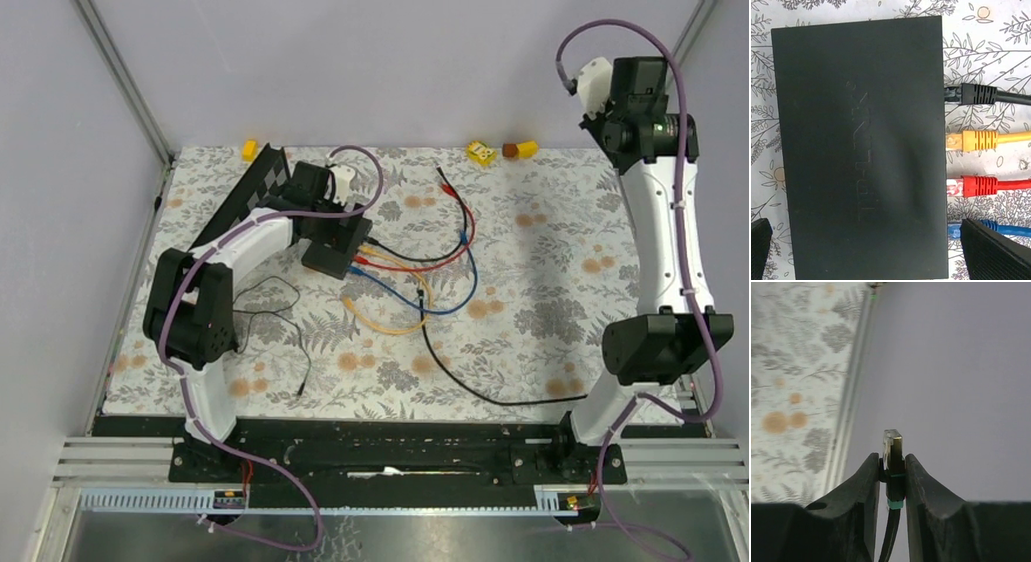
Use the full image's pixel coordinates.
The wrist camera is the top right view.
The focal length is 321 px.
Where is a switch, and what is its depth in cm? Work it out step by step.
Pixel: (863, 145)
Opposite edges: (783, 154), (945, 147)
Span in the image = sqrt((945 - 783)^2 + (154 - 147)^2) = 162 px
True span: about 9.8 cm
Depth = focal length * true span / span in the image = 321 * 9.8 / 162 = 19.4 cm
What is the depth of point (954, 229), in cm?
21.0
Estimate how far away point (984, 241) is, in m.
0.118
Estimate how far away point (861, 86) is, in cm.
18.6
